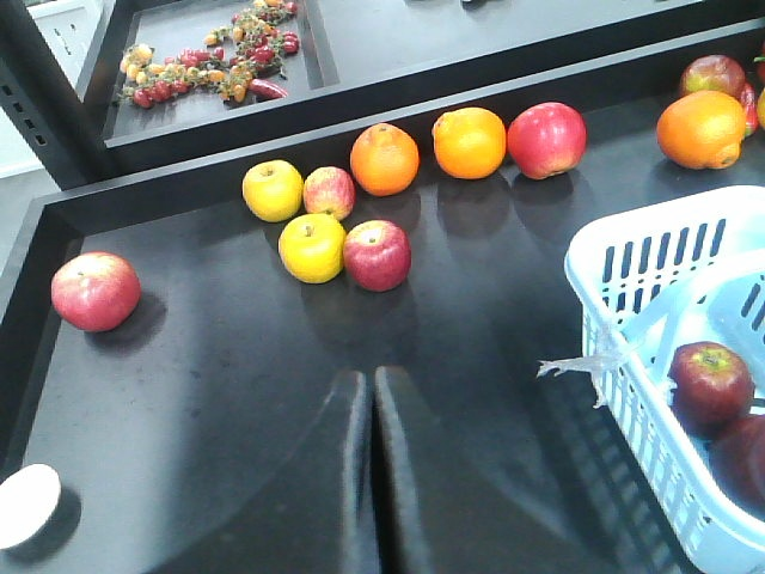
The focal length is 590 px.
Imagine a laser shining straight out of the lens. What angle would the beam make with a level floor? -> 48°
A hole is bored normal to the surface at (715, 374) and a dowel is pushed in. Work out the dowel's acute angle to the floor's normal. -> 6°
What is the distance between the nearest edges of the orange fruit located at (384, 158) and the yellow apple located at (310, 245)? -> 9.4 centimeters
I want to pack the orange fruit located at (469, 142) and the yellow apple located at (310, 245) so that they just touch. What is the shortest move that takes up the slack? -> 16.5 centimeters
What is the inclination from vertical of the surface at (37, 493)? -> 70°
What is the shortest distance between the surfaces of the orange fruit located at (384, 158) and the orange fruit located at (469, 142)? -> 2.0 centimeters
